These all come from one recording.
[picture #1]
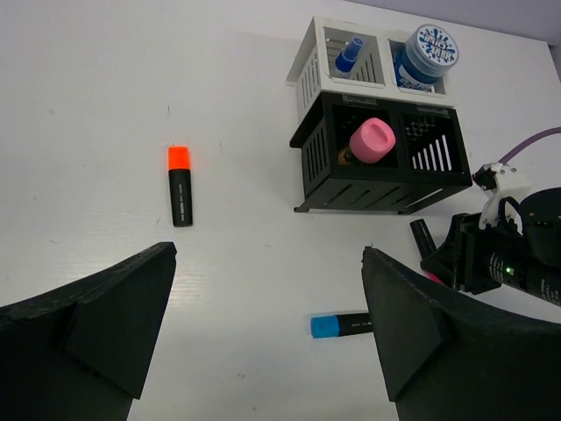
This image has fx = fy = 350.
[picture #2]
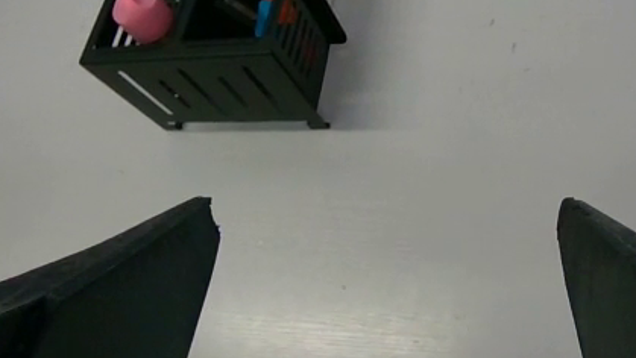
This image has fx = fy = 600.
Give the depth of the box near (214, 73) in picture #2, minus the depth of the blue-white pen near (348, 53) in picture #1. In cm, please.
9.4 centimetres.
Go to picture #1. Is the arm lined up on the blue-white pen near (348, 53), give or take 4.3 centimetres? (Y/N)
N.
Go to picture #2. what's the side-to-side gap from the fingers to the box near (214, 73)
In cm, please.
15.8 centimetres left.
